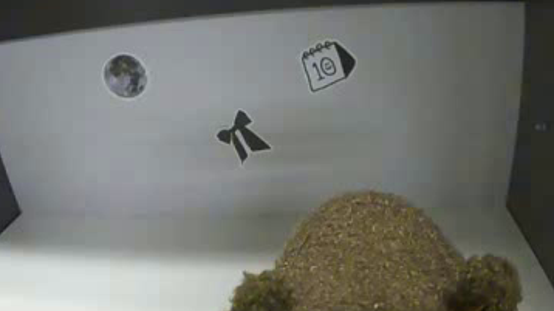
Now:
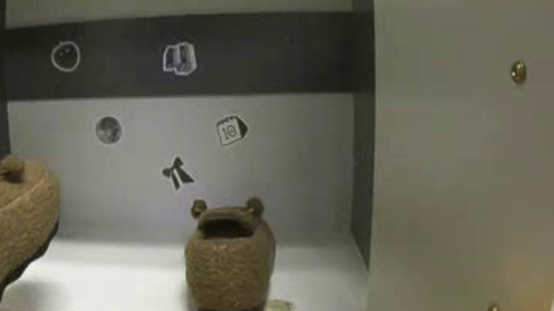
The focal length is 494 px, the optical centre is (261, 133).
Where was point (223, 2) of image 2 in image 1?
out of view
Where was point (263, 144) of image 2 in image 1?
[381, 84]
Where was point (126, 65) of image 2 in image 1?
out of view
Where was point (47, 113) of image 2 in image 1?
[26, 59]
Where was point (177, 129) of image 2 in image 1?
[236, 66]
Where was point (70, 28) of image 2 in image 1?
out of view
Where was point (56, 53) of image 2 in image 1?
out of view
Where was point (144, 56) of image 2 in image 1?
out of view
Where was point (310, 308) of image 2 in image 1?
out of view
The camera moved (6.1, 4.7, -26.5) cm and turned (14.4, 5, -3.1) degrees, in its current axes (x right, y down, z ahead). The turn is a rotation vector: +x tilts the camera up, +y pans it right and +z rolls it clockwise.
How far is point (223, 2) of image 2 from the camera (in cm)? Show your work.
In image 1: out of view, so can't triangulate
Depth ≈ 65.5 cm
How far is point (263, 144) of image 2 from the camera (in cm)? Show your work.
In image 1: (381, 84)
Lens distortion: too large to triangulate
Depth ≈ 67.6 cm
